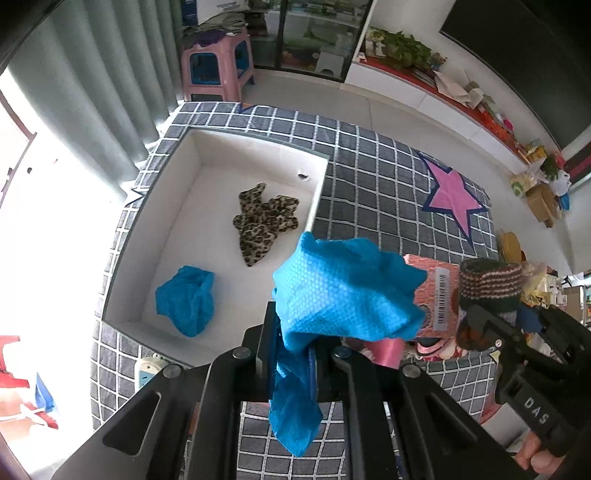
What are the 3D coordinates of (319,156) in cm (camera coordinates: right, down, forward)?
(3.6, -12.1, 26.9)

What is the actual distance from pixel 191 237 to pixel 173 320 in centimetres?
12.7

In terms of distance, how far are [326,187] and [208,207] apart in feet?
0.626

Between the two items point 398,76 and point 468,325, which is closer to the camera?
point 468,325

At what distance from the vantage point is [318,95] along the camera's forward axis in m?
1.191

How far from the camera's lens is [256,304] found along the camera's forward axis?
11.83 inches

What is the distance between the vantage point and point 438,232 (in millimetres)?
371

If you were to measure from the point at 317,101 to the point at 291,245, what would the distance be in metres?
1.261

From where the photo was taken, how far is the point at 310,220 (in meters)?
0.245

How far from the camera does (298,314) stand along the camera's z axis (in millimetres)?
68

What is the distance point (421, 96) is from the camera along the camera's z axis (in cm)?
107.7

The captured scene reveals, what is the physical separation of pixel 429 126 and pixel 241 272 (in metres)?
1.740

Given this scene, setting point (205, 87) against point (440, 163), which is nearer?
point (440, 163)

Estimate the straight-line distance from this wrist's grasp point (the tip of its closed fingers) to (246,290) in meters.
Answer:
0.184

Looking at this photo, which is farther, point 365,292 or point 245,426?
point 245,426

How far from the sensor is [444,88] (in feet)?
3.242

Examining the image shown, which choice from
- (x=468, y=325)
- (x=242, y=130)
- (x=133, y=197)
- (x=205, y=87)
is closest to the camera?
(x=468, y=325)

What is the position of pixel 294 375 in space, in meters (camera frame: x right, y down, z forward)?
(0.002, 0.060, 0.099)

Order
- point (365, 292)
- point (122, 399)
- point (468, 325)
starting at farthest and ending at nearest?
point (122, 399)
point (468, 325)
point (365, 292)

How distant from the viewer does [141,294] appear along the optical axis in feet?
0.876

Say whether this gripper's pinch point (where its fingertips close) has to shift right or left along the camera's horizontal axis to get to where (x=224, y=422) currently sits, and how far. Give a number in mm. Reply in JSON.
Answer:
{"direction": "left", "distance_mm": 18}

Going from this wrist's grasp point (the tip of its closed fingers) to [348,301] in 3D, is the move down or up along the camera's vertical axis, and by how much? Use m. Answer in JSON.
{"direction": "up", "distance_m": 0.021}

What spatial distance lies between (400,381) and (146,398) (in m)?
0.085

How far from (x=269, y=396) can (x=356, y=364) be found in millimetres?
32

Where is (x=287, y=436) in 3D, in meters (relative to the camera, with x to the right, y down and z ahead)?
(-0.002, 0.094, 0.087)

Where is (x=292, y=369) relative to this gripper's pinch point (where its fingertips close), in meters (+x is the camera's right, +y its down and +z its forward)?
(0.001, 0.021, -0.033)

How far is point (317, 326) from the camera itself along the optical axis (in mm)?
68
